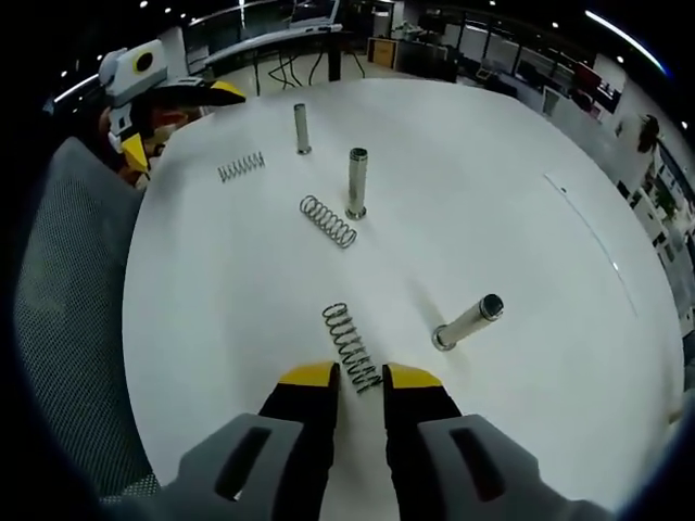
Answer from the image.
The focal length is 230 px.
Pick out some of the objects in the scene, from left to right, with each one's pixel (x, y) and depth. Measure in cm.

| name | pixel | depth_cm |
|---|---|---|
| metal spring | [243, 165] | 22.4 |
| silver metal cylinder | [304, 148] | 22.6 |
| metal spring | [332, 226] | 17.6 |
| silver metal cylinder | [358, 157] | 13.4 |
| metal spring | [363, 373] | 12.3 |
| silver metal cylinder | [490, 308] | 8.5 |

